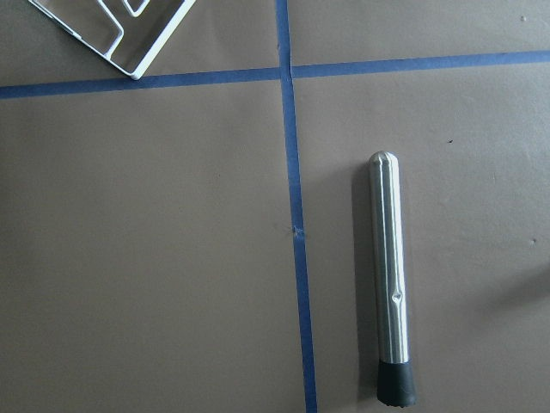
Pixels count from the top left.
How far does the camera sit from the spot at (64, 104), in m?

I'd say 0.326 m.

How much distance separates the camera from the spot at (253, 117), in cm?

It's about 33.4 cm away.

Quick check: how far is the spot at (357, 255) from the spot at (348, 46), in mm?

It comes to 176 mm.

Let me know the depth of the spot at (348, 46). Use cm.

Close to 33.5 cm.

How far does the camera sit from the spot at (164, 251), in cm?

It's roughly 33.7 cm from the lens.

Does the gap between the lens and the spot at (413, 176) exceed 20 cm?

yes

